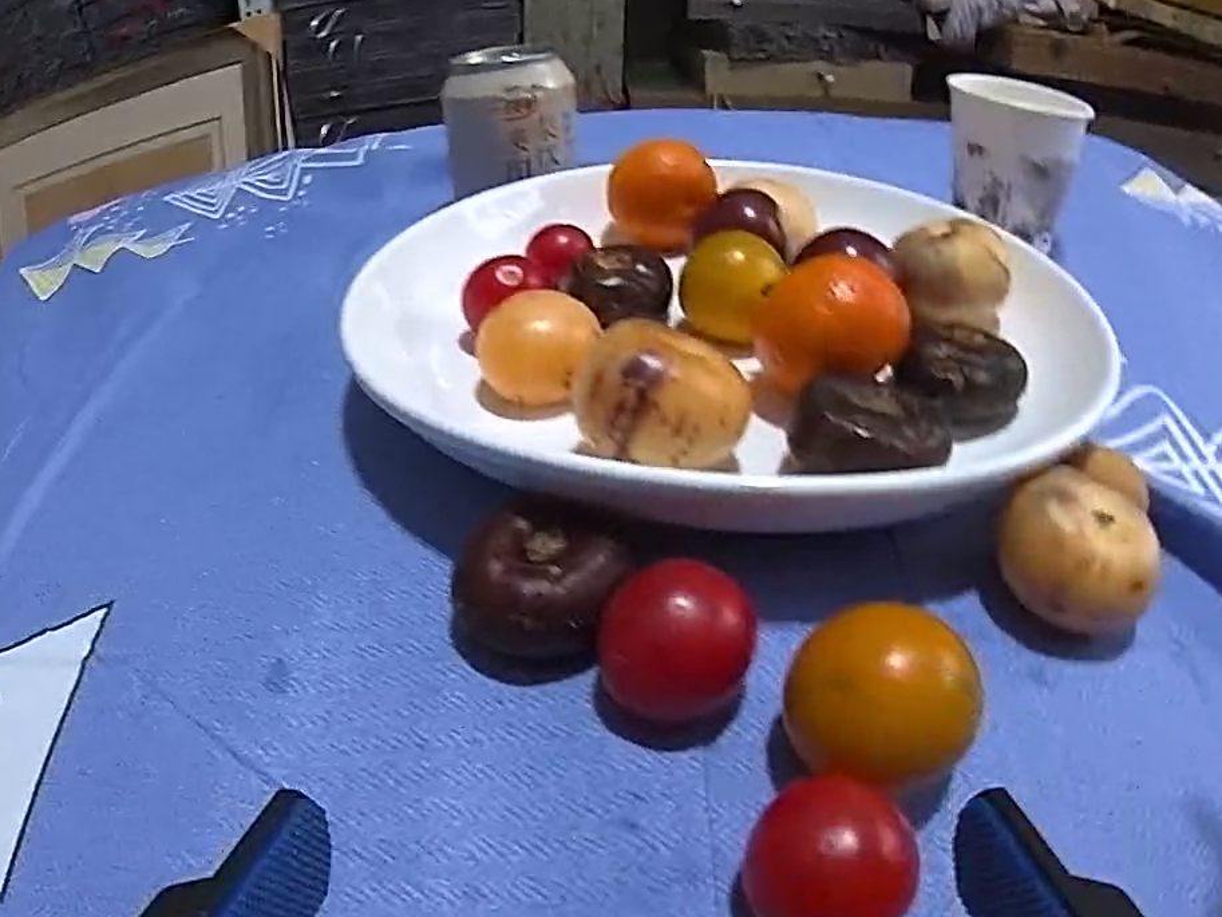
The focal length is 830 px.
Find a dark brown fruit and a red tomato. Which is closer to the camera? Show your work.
Dark brown fruit: at (536, 574), depth ≈ 17.5 cm
Red tomato: at (676, 636), depth ≈ 15.4 cm
Comparison: 15.4 < 17.5
Closer: red tomato
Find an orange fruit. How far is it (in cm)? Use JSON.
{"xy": [880, 691], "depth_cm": 13.9}
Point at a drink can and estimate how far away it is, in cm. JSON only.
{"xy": [510, 118], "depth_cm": 33.4}
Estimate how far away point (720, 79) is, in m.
1.136
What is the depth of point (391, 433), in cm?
25.2
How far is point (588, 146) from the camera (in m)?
0.465
